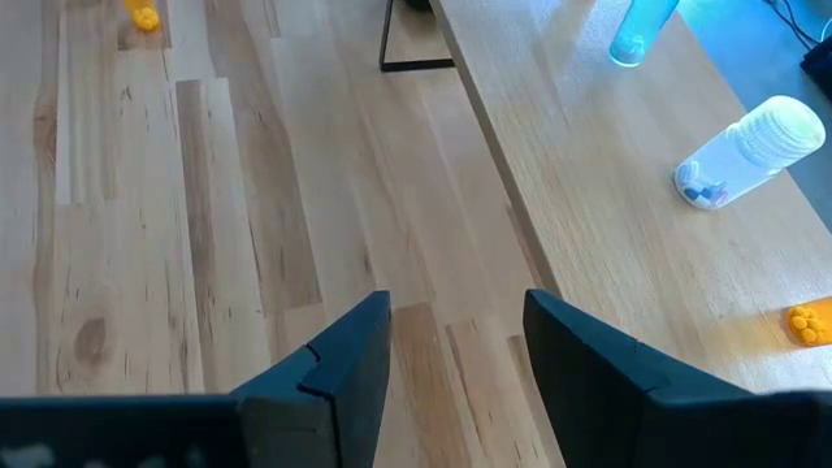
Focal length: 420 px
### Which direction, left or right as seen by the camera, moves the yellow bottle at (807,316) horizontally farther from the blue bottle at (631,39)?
Right

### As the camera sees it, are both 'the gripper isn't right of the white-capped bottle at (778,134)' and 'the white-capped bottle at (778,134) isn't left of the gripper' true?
Yes

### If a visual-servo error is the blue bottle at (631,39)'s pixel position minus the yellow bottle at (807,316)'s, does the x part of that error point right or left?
Left

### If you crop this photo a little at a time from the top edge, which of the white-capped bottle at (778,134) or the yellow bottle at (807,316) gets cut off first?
The white-capped bottle

